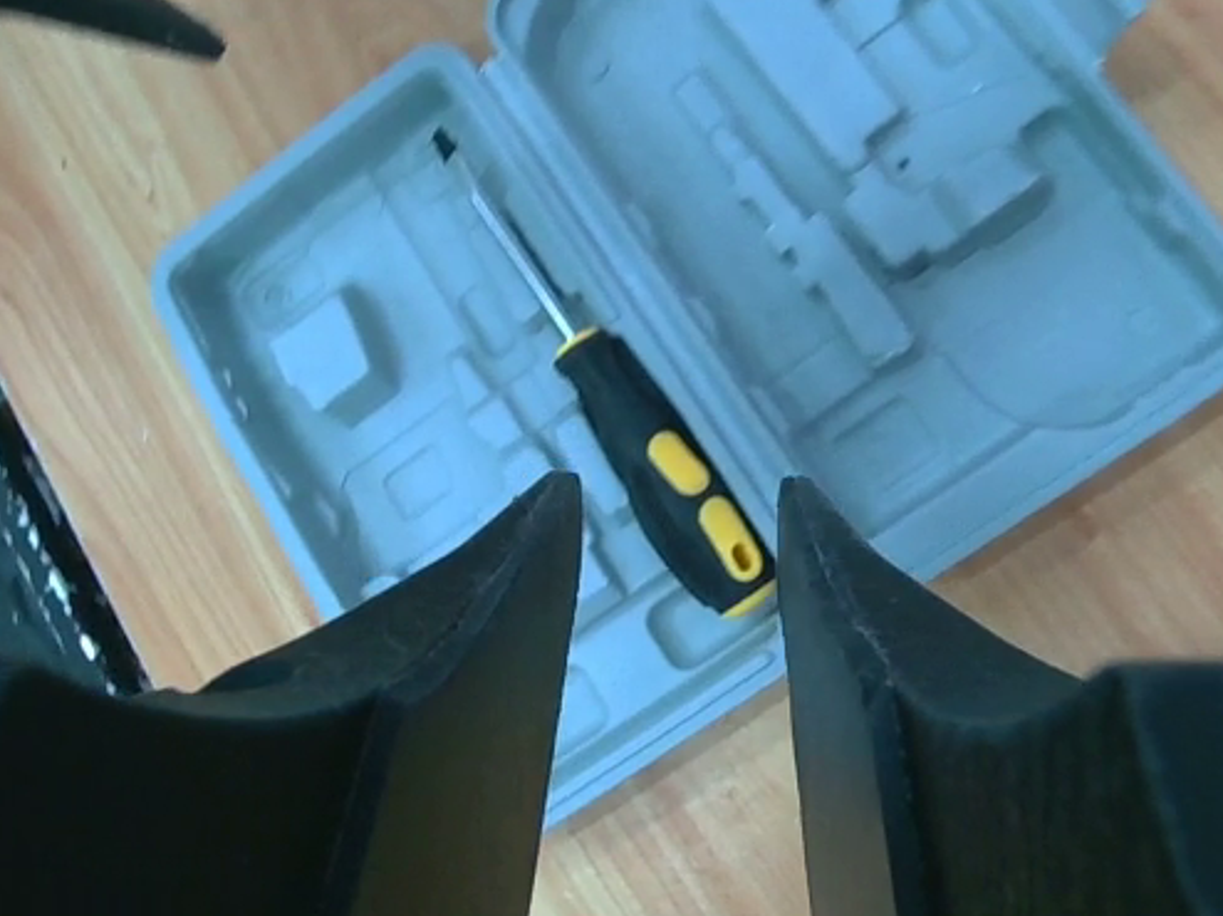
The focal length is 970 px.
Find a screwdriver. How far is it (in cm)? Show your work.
Location: (694, 526)
Opposite edges: (468, 177), (750, 608)
Apparent span = sqrt((750 - 468)^2 + (608 - 177)^2) = 515 px
Real span: about 14.0 cm
Depth = focal length * real span / apparent span = 970 * 14.0 / 515 = 26.4 cm
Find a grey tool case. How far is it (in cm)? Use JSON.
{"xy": [805, 129], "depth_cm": 26.1}
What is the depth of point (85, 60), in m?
0.327
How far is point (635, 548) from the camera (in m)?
0.258
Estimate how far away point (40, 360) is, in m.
0.319
